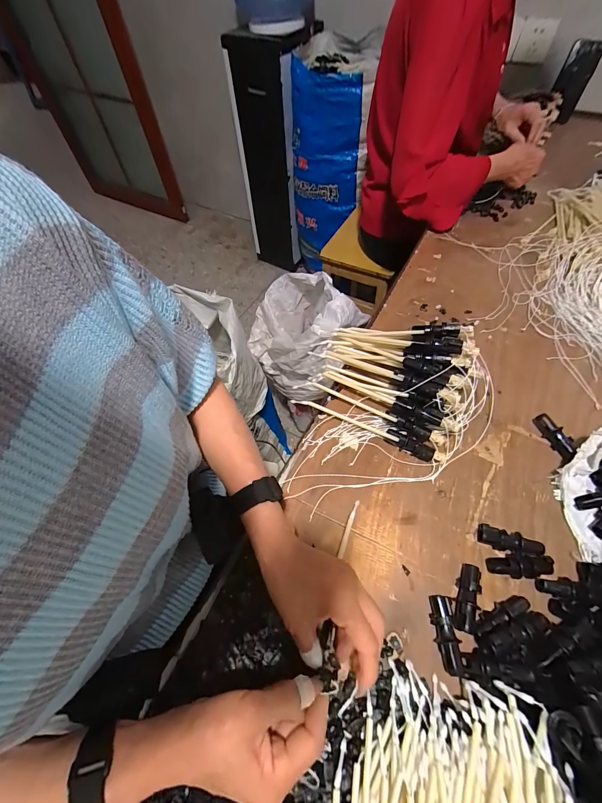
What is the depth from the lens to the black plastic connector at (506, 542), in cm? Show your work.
Opposite edges: (476, 533), (545, 551)
Real span across the view ≈ 8.5 cm
Span in the image = √((545 - 476)² + (551 - 533)²) = 71 px
Focal length ≈ 320 px
Distance = focal length · real span / span in the image = 320 · 8.5 / 71 = 38.3 cm
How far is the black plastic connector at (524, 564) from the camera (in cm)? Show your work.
Opposite edges: (485, 566), (553, 566)
Real span across the view ≈ 7.8 cm
Span in the image = 553 - 485 = 68 px
Distance = focal length · real span / span in the image = 320 · 7.8 / 68 = 36.7 cm
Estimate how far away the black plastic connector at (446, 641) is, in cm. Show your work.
Opposite edges: (438, 595), (453, 676)
Real span across the view ≈ 8.7 cm
Span in the image = √((453 - 438)² + (676 - 595)²) = 82 px
Distance = focal length · real span / span in the image = 320 · 8.7 / 82 = 34.0 cm
